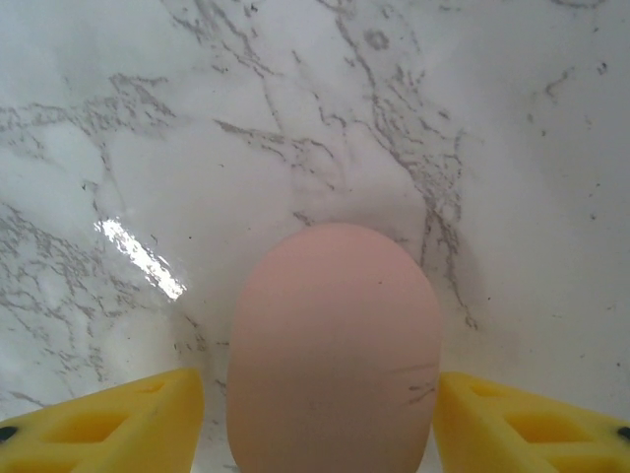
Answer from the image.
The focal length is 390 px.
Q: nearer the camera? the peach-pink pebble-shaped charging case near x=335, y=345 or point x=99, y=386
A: The peach-pink pebble-shaped charging case near x=335, y=345.
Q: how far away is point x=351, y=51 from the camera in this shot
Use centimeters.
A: 8.9 cm.
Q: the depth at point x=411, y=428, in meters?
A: 0.075 m.
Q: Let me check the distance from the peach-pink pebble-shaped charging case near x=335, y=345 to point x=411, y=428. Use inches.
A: 0.9 in.
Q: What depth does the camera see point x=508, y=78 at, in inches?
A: 3.5 in.
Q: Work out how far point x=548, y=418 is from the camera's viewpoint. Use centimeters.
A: 6.9 cm.
